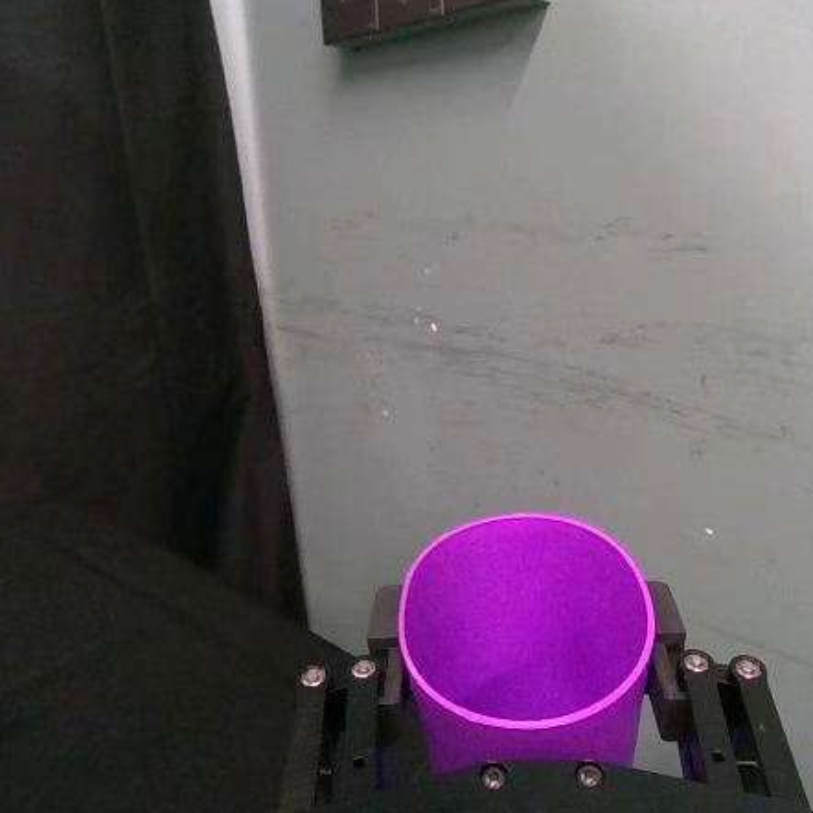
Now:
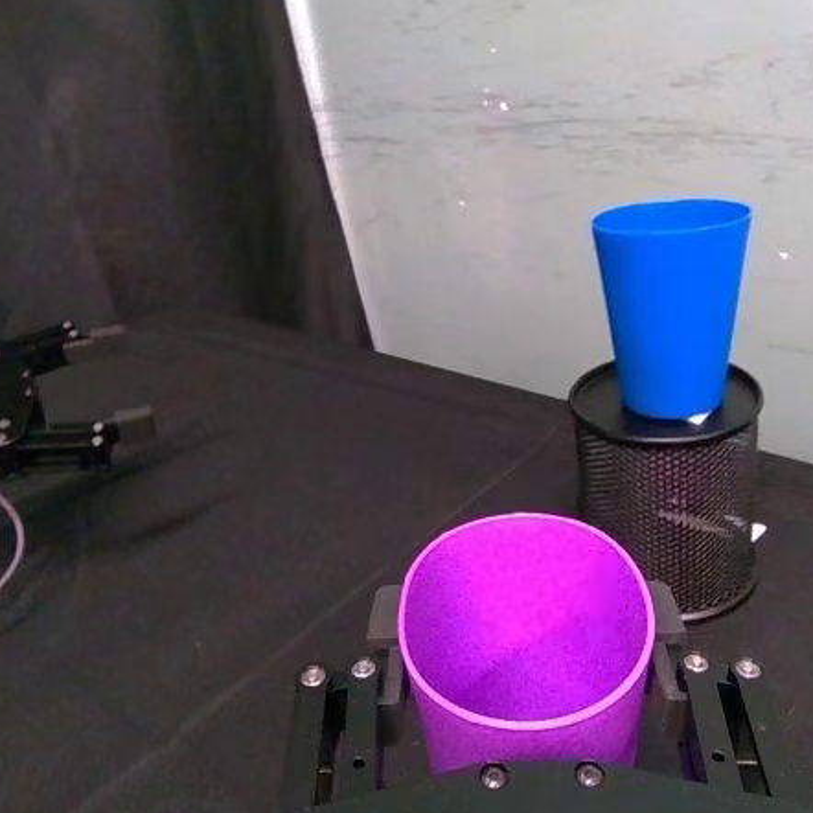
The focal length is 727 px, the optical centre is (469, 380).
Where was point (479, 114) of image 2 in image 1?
[409, 330]
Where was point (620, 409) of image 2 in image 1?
out of view
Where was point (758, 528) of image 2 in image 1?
out of view
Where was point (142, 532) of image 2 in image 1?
out of view
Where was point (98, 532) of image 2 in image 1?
out of view
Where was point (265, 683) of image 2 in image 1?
out of view
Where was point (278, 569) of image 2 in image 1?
out of view
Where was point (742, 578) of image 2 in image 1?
out of view
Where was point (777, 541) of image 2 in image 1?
out of view
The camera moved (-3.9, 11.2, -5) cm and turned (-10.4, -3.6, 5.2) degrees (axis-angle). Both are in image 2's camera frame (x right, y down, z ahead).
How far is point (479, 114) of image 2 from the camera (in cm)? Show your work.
In image 1: (409, 330)
Lens distortion: small
With the camera's turn undone = (409, 330) rotated by (10.4, 3.6, -5.2) degrees = (443, 199)
Disparity in y = 199 - 114 = 85 px
Pixels from centre = 199 - 380 = -181 px
Depth = (focal length * move down - pixels from centre * move ahead) / disparity = (727 * 11.2 - (-181) * (-5)) / 85 = (8142.4 - 905) / 85 = 7237.4 / 85 = 85.1 cm
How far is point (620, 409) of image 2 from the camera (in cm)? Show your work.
In image 1: out of view, so can't triangulate
Depth by eye: about 32.1 cm
